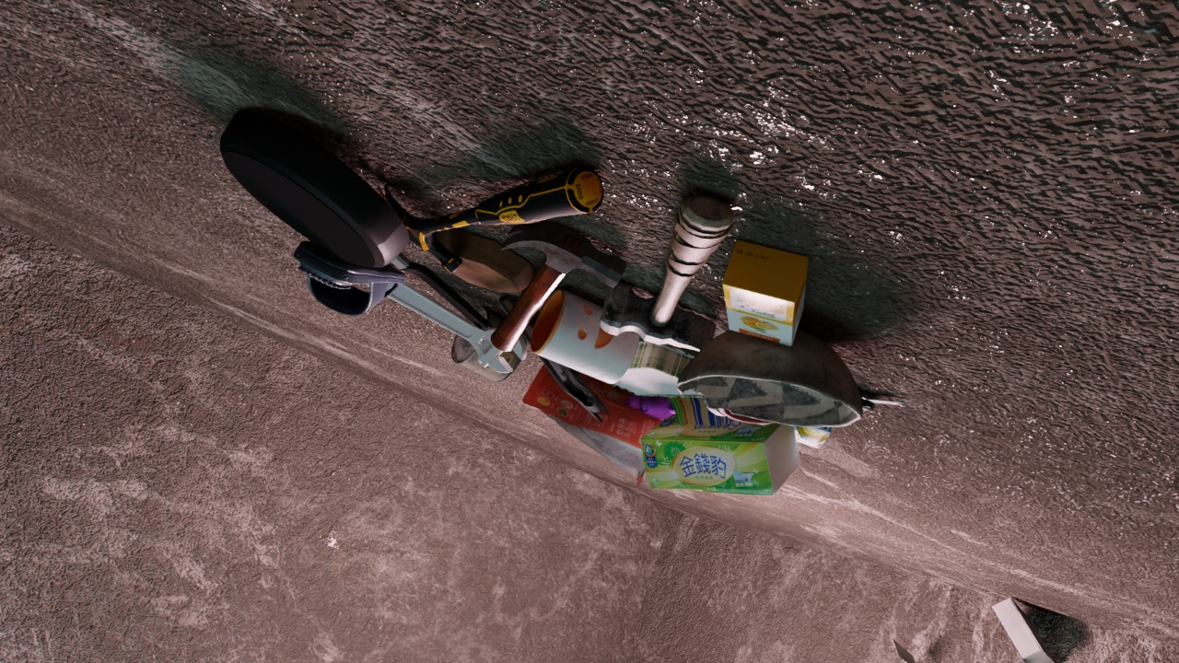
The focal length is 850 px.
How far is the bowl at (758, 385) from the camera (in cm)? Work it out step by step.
Edge pixels: (678, 381), (858, 387)
Physical span: about 17.9 cm
Span in pixels = sqrt((858 - 678)^2 + (387 - 381)^2) = 180 px
Distance = focal length * physical span / span in pixels = 850 * 17.9 / 180 = 84.5 cm
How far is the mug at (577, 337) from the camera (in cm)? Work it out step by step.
Edge pixels: (537, 317), (633, 359)
Physical span: about 12.4 cm
Span in pixels = sqrt((633 - 537)^2 + (359 - 317)^2) = 105 px
Distance = focal length * physical span / span in pixels = 850 * 12.4 / 105 = 100.4 cm
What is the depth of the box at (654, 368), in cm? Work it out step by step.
Edge pixels: (615, 384), (692, 356)
Physical span: about 10.8 cm
Span in pixels = sqrt((692 - 615)^2 + (384 - 356)^2) = 82 px
Distance = focal length * physical span / span in pixels = 850 * 10.8 / 82 = 112.0 cm
